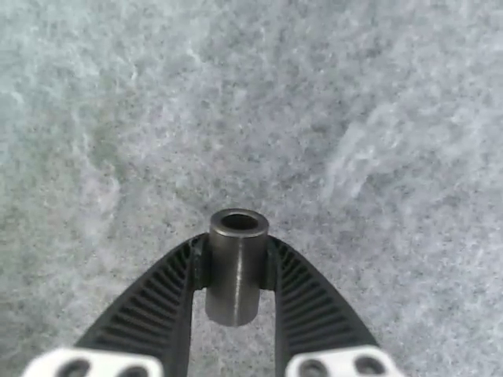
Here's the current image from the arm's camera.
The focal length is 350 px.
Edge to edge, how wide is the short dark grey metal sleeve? 1.8 cm
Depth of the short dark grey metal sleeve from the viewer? 11.2 cm
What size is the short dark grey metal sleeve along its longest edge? 3.9 cm
